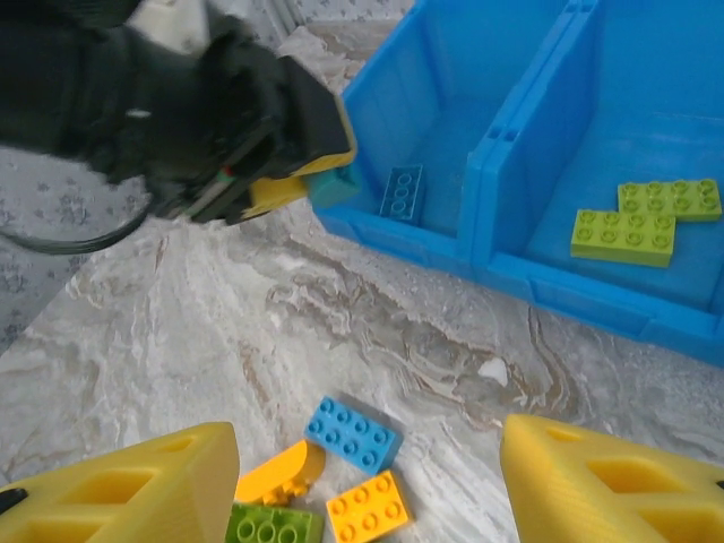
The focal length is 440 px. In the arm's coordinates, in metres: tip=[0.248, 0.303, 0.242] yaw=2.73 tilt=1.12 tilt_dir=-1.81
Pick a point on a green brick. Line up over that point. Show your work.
Green brick: pixel (627, 238)
Spot straight below the gripper: below the picture
Gap right in the picture ≈ 0.126 m
Gap up in the picture ≈ 0.173 m
Picture right, in the arm's axes = (cos(yaw), sin(yaw)) = (cos(2.73), sin(2.73)) = (-0.916, 0.400)
Picture up, in the arm's axes = (-sin(yaw), cos(yaw)) = (-0.400, -0.916)
Move = gap right · picture right + gap up · picture up = 0.126 · (-0.916, 0.400) + 0.173 · (-0.400, -0.916) = (-0.185, -0.108) m
Target = tip + move = (0.248, 0.303) + (-0.185, -0.108) = (0.063, 0.195) m
Length of the move = √((-0.185)² + (-0.108)²) = 0.214 m
Already lined up (within 0.02 m)? 0.214 ≥ 0.02, so no
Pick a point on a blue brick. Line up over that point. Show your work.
Blue brick: pixel (343, 430)
Spot straight below the gripper: below the picture
Gap right in the picture ≈ -0.092 m
Gap up in the picture ≈ 0.071 m
Picture right, in the arm's axes = (cos(yaw), sin(yaw)) = (cos(2.73), sin(2.73)) = (-0.916, 0.400)
Picture up, in the arm's axes = (-sin(yaw), cos(yaw)) = (-0.400, -0.916)
Move = gap right · picture right + gap up · picture up = -0.092 · (-0.916, 0.400) + 0.071 · (-0.400, -0.916) = (0.056, -0.102) m
Target = tip + move = (0.248, 0.303) + (0.056, -0.102) = (0.304, 0.201) m
Length of the move = √(0.056² + (-0.102)²) = 0.116 m
Already lined up (within 0.02 m)? 0.116 ≥ 0.02, so no
